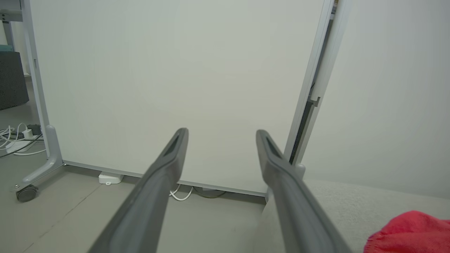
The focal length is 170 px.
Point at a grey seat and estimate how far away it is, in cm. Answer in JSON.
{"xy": [351, 207], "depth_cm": 30.1}
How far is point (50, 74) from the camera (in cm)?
61.7
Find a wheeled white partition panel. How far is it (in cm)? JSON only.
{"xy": [168, 88], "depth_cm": 59.7}
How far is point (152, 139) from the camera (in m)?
0.67
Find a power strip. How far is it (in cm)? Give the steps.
Position in the image: (109, 177)
Edges: (98, 177), (121, 181)
Size in the image = sqrt((121 - 98)^2 + (181 - 177)^2) = 23 px
Actual size: about 10.0 cm
Distance from the camera = focal length * actual size / size in the image = 170 * 10.0 / 23 = 73.9 cm
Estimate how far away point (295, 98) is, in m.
0.57
